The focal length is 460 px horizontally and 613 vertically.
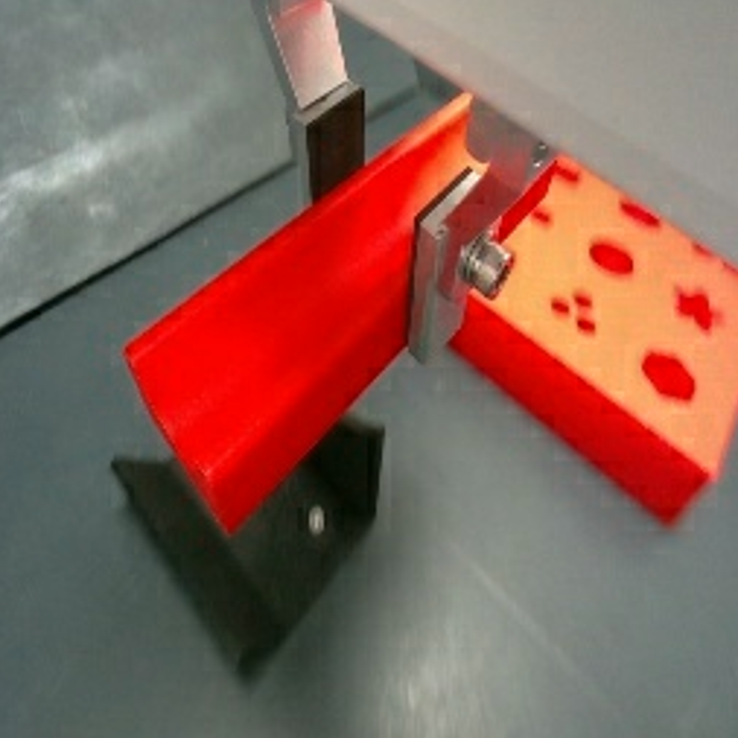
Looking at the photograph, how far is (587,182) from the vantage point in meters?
0.431

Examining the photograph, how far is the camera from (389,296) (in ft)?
0.459

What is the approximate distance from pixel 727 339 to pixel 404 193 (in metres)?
0.303

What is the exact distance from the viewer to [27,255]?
1.178ft

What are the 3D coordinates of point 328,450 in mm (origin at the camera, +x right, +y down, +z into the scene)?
(-26, 38, 284)

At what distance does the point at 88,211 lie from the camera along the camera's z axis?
1.265ft

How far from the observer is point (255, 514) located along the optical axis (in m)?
0.283

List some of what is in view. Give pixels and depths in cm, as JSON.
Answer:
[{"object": "board", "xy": [622, 345], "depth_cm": 31.9}, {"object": "fixture", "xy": [258, 549], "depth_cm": 27.1}]

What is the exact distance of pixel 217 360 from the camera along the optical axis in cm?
11.7

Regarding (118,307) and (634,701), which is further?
(118,307)

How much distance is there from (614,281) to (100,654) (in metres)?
0.392

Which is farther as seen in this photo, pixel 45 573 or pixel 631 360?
pixel 631 360

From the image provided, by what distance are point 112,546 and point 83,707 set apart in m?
0.066

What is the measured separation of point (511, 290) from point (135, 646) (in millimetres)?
299

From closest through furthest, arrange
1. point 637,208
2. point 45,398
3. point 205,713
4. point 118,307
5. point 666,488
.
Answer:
point 205,713 < point 666,488 < point 45,398 < point 118,307 < point 637,208

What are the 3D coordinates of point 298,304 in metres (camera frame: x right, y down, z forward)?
(-0.020, -0.014, 0.128)

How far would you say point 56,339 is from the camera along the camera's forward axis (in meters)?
0.354

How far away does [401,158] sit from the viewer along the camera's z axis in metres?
0.160
